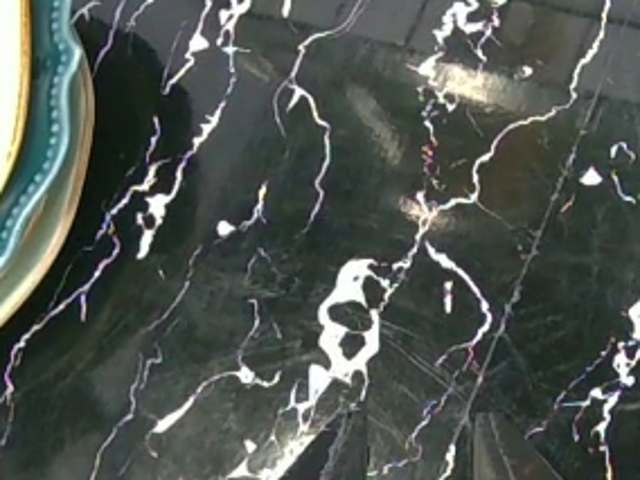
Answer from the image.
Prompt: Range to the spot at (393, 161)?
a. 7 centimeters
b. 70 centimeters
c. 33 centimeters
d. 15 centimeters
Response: c.

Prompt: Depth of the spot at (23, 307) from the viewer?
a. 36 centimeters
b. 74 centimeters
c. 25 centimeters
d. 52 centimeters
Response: a.

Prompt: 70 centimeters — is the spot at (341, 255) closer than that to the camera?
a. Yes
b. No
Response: a.

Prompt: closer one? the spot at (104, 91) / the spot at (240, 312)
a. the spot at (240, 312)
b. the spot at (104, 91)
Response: a.

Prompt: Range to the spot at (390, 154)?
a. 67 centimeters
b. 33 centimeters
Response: b.

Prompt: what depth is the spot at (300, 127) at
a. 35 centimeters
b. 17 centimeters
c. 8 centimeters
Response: a.

